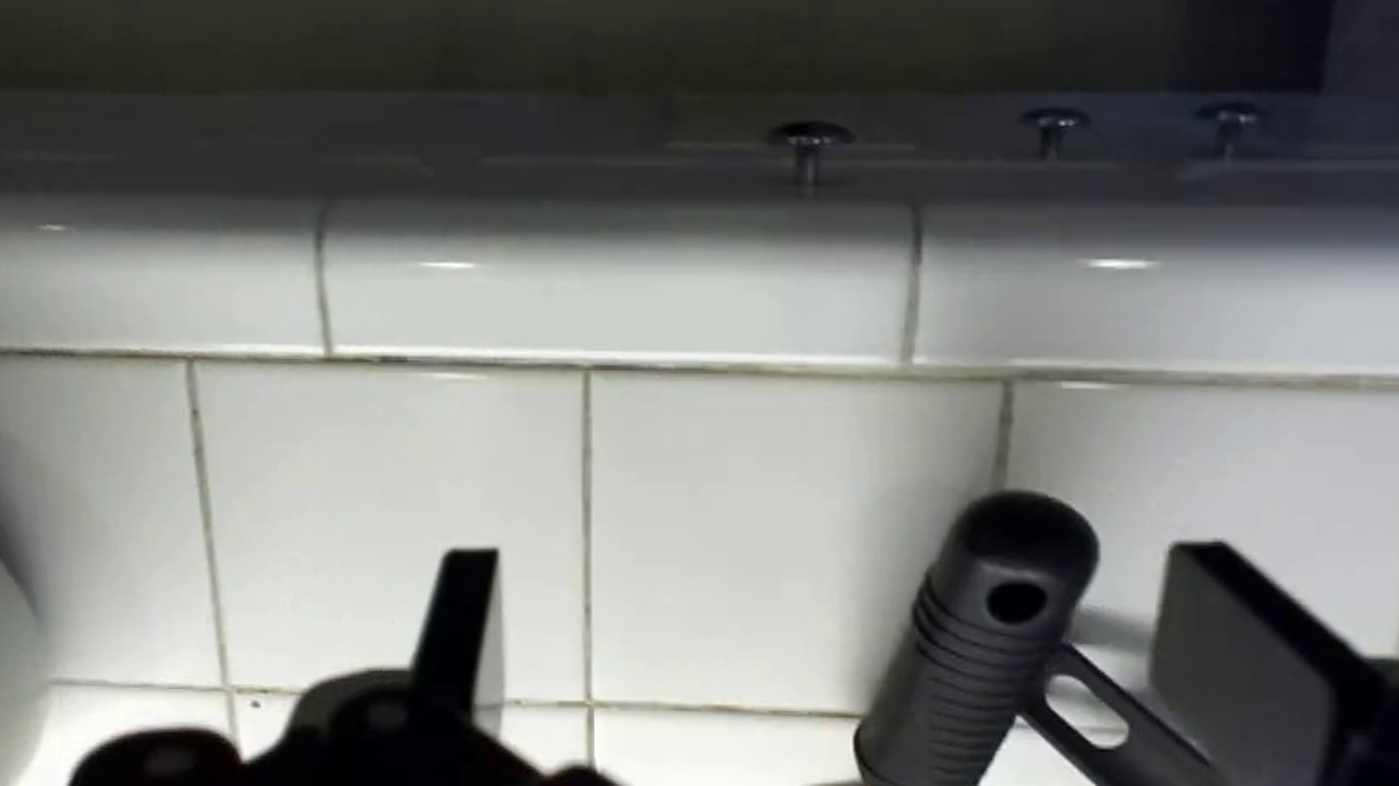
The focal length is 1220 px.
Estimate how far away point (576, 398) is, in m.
0.338
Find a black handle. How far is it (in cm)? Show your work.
Location: (1014, 569)
Opposite edges: (912, 620), (1043, 683)
Span in pixels = sqrt((1043 - 912)**2 + (683 - 620)**2) = 145 px
Physical span ~ 3.6 cm
Depth = focal length * physical span / span in pixels = 1220 * 3.6 / 145 = 30.3 cm
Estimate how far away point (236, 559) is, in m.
0.365
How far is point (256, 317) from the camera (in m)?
0.339
